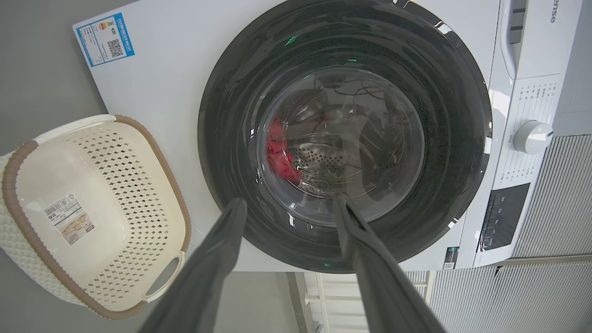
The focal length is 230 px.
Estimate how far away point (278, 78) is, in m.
0.37
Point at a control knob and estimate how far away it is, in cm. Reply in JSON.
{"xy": [532, 137], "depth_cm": 34.2}
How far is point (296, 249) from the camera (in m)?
0.46
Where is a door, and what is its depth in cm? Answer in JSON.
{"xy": [222, 138], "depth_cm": 39.2}
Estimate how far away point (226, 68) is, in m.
0.34
